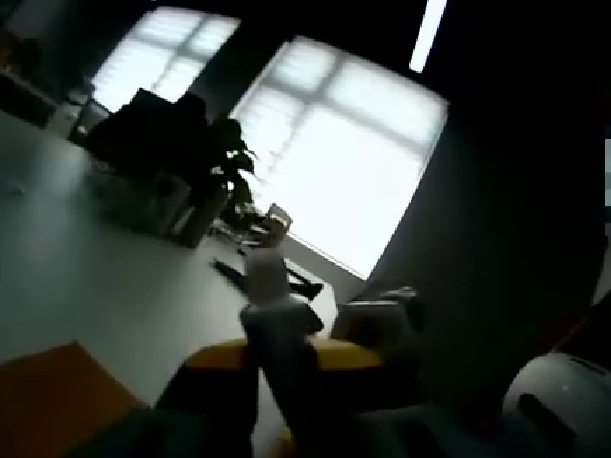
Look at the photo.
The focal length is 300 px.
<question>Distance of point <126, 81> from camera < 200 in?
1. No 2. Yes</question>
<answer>2.</answer>
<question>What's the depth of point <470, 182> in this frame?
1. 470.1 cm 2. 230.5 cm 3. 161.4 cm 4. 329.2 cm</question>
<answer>2.</answer>
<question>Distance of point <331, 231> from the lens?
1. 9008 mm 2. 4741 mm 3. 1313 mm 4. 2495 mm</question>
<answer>4.</answer>
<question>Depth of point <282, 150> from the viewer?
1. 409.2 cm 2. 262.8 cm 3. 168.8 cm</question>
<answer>2.</answer>
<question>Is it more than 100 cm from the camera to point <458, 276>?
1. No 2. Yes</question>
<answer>2.</answer>
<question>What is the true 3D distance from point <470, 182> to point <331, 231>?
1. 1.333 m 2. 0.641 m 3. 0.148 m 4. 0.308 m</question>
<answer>1.</answer>
